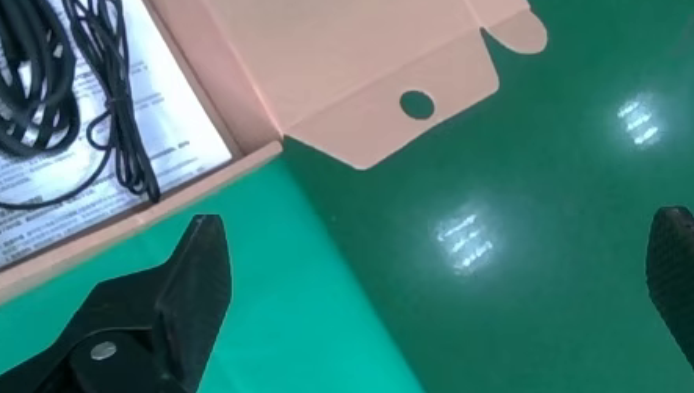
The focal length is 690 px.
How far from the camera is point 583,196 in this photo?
576 millimetres

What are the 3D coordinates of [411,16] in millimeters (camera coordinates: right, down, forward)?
(44, -121, 458)

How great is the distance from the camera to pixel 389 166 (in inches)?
19.69

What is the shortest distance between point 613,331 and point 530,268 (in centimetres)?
9.6

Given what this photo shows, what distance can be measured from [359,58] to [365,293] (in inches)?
6.14

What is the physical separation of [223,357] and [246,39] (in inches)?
7.42

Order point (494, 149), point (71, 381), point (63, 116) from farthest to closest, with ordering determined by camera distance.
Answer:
point (494, 149)
point (63, 116)
point (71, 381)

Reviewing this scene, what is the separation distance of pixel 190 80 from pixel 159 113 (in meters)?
0.03

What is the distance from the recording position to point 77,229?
0.39 m

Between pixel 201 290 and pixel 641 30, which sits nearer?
pixel 201 290

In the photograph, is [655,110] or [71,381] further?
[655,110]

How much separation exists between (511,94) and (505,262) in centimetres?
14.7

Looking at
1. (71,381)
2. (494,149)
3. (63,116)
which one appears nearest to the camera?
(71,381)

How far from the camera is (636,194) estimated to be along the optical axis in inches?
23.72

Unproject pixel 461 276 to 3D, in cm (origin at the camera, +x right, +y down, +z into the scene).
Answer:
(8.5, 5.9, 50.1)

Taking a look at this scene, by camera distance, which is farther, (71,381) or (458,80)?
(458,80)

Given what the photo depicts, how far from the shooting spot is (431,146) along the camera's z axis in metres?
0.52

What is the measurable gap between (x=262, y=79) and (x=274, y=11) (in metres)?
0.05

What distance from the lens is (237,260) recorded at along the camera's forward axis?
43.2cm

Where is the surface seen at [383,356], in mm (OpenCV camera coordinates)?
(25, 107, 456)

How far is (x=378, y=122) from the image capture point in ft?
1.40

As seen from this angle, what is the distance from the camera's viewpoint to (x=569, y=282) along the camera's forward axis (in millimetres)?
545

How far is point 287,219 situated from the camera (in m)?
0.45
